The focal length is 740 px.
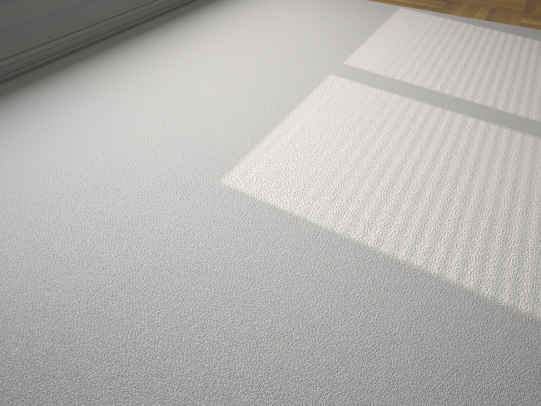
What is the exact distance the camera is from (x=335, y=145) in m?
2.63

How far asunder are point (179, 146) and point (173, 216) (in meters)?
0.47

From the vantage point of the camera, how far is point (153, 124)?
266 centimetres

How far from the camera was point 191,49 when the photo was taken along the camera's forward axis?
347 cm

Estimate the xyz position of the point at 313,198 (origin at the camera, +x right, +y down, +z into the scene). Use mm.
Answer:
(132, -15, 2267)

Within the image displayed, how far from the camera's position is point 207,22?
3.90 metres

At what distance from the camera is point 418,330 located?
68.5 inches

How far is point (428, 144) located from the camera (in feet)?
8.88

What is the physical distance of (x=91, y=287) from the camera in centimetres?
179

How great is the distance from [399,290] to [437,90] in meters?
1.61

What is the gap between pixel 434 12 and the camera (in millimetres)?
4535

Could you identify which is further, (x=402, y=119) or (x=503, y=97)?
(x=503, y=97)

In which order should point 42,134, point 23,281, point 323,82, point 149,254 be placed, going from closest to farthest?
1. point 23,281
2. point 149,254
3. point 42,134
4. point 323,82

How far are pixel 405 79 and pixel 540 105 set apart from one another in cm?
60

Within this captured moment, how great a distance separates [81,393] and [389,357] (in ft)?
2.16

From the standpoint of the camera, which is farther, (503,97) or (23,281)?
(503,97)

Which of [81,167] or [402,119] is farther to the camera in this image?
[402,119]

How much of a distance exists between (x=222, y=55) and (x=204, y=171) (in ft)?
4.01

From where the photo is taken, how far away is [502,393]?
1577 mm

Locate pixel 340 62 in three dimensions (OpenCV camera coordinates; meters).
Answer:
(0.34, -0.67, 3.48)

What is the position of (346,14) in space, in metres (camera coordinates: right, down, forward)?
(0.45, -1.12, 4.31)

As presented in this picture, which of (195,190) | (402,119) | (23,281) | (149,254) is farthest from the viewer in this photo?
(402,119)

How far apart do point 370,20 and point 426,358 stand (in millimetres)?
2954
